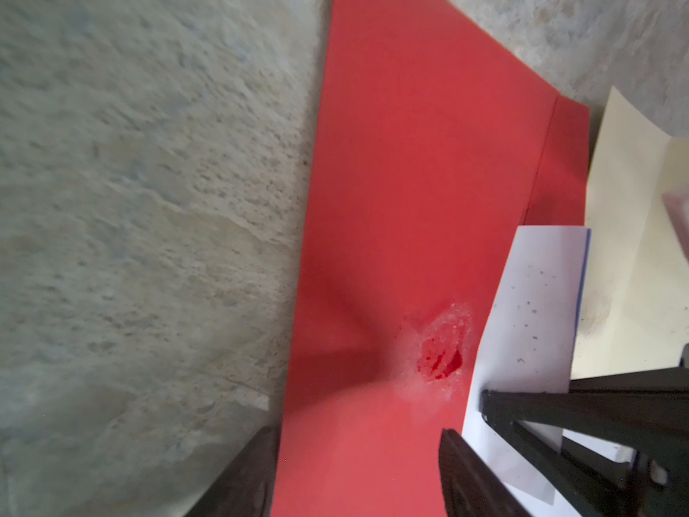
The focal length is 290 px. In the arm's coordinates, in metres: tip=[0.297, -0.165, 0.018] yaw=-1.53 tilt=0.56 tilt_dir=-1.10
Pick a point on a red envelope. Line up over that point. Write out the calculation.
Red envelope: at (452, 144)
Spot straight below the gripper: (339, 418)
Error right in the image: about 0.046 m
Error up in the image: about 0.090 m
Image right, in the arm's axes = (cos(yaw), sin(yaw)) = (cos(-1.53), sin(-1.53)) = (0.041, -0.999)
Image up, in the arm's axes = (-sin(yaw), cos(yaw)) = (0.999, 0.041)
Move = error right * image right + error up * image up = 0.046 * (0.041, -0.999) + 0.090 * (0.999, 0.041) = (0.092, -0.042) m
Goal = tip + move = (0.297, -0.165) + (0.092, -0.042) = (0.389, -0.207) m
Distance to move = sqrt(0.092^2 + (-0.042)^2) = 0.101 m
Lined up before moving (within 0.02 m)? 0.101 >= 0.02, so no
